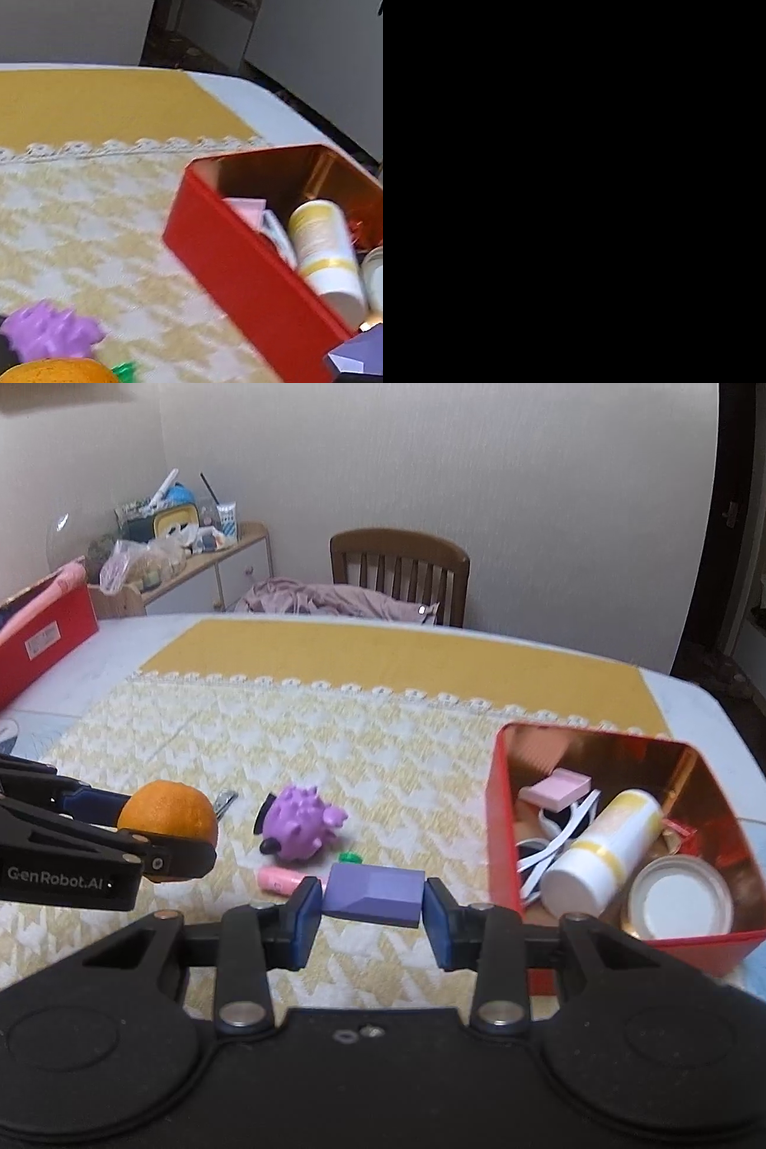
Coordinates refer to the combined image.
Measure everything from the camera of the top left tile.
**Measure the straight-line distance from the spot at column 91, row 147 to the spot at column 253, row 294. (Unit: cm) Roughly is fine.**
In the real scene, the spot at column 91, row 147 and the spot at column 253, row 294 are separated by 21 cm, point to point.

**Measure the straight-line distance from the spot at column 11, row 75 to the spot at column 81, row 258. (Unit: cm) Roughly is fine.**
In the real scene, the spot at column 11, row 75 and the spot at column 81, row 258 are separated by 29 cm, point to point.

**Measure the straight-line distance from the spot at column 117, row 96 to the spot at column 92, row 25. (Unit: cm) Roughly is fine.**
In the real scene, the spot at column 117, row 96 and the spot at column 92, row 25 are separated by 88 cm, point to point.

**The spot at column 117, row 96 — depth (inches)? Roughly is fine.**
The distance between the lens and the spot at column 117, row 96 is 22 in.

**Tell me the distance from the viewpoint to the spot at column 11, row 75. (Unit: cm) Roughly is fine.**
In camera coordinates, the spot at column 11, row 75 has a depth of 54 cm.

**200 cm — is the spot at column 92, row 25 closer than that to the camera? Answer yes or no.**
Yes

